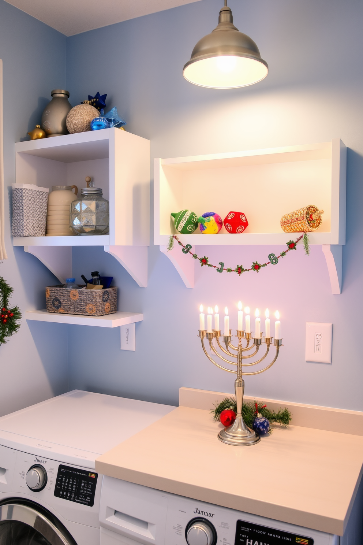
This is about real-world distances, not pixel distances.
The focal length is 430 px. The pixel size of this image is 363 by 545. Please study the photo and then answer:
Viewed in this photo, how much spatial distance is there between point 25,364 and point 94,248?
0.60 metres

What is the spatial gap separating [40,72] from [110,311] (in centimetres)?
111

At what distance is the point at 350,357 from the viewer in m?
1.51

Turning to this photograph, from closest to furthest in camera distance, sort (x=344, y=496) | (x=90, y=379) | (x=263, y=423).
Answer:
(x=344, y=496) → (x=263, y=423) → (x=90, y=379)

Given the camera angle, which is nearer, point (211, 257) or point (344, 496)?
point (344, 496)

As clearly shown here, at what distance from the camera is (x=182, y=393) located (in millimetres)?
1776

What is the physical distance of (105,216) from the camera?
1.74 m

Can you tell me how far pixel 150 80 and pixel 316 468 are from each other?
159 centimetres

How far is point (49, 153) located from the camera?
1870 mm

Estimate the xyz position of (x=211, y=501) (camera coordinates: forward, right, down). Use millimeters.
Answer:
(1123, 78, 594)

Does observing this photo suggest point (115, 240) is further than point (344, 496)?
Yes

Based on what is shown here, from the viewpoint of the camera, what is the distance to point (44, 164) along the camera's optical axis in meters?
1.97

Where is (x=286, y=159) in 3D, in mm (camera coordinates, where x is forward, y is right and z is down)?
(1504, 365, -393)

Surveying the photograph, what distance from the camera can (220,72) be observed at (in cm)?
134

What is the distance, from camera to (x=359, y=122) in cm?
145

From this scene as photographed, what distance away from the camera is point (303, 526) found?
3.38 feet

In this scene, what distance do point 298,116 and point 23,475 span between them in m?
1.57

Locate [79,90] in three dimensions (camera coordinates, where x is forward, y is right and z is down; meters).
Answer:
(2.04, -0.48, -0.86)

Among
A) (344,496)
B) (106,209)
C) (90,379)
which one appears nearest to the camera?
(344,496)

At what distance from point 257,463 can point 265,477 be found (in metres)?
0.09

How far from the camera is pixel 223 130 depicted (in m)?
1.69

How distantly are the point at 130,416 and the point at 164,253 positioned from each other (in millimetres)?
666

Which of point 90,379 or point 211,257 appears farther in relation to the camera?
point 90,379
